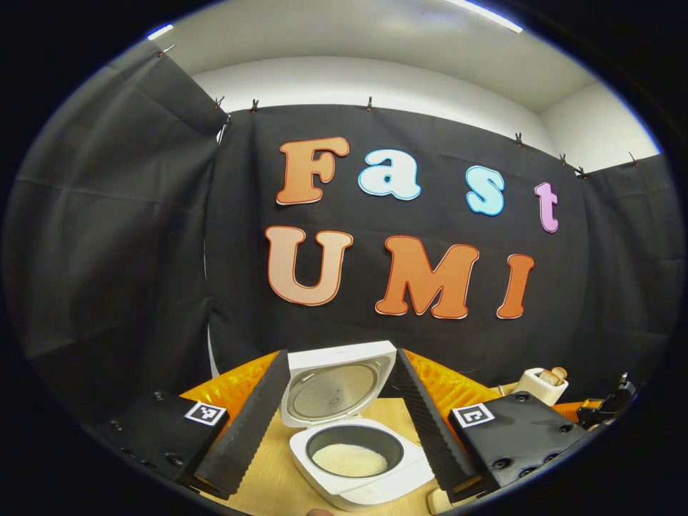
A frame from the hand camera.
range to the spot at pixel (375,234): 0.78 meters
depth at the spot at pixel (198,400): 0.07 meters
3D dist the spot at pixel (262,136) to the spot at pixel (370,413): 1.27 meters
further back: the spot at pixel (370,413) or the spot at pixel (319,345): The spot at pixel (319,345)
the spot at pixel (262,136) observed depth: 0.80 meters
